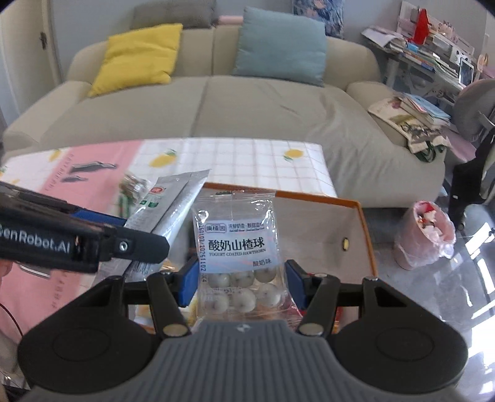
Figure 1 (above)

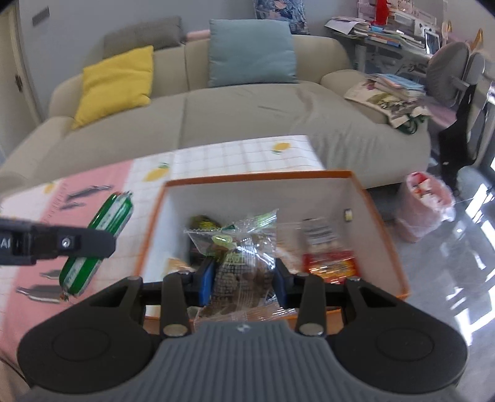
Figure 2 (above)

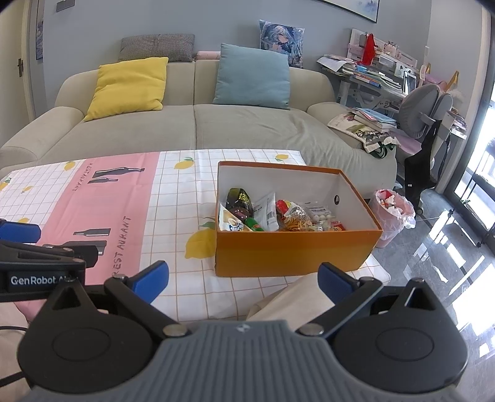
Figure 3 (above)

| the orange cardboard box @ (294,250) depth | 14.4 inches |
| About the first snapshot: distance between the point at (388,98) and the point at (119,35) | 55.6 inches |
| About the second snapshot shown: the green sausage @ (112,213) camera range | 5.6 inches |
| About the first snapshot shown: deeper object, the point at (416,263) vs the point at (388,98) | The point at (388,98) |
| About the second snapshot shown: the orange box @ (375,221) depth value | 10.6 inches |
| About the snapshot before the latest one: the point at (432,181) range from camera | 28.5 inches |
